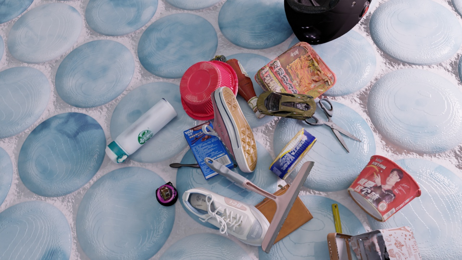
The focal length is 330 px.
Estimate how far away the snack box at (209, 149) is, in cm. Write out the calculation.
Edges: (193, 127), (217, 174)
True span parallel to the image plane ≈ 14.7 cm
Apparent span = sqrt((217 - 193)^2 + (174 - 127)^2) = 53 px
Depth = focal length * true span / apparent span = 330 * 14.7 / 53 = 91.5 cm
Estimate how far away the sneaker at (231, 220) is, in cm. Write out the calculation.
Edges: (182, 196), (266, 231)
True span parallel to the image plane ≈ 22.4 cm
Apparent span = sqrt((266 - 182)^2 + (231 - 196)^2) = 91 px
Depth = focal length * true span / apparent span = 330 * 22.4 / 91 = 81.2 cm
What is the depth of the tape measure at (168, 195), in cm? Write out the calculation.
Edges: (161, 185), (171, 205)
True span parallel to the image plane ≈ 6.0 cm
Apparent span = sqrt((171 - 161)^2 + (205 - 185)^2) = 22 px
Depth = focal length * true span / apparent span = 330 * 6.0 / 22 = 90.0 cm
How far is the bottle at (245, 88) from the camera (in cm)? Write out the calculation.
Edges: (233, 58), (257, 117)
True span parallel to the image plane ≈ 18.9 cm
Apparent span = sqrt((257 - 233)^2 + (117 - 58)^2) = 64 px
Depth = focal length * true span / apparent span = 330 * 18.9 / 64 = 97.5 cm
